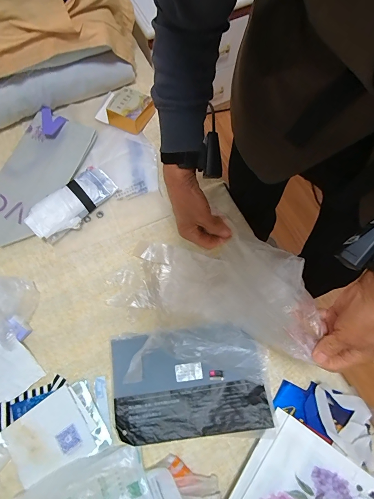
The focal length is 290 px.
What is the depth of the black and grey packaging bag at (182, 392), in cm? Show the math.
Edges: (113, 393), (265, 374)
Real size ≈ 28.6 cm
Size in pixels = √((265 - 113)² + (393 - 374)²) = 153 px
Depth = focal length · real size / size in pixels = 290 · 28.6 / 153 = 54.2 cm
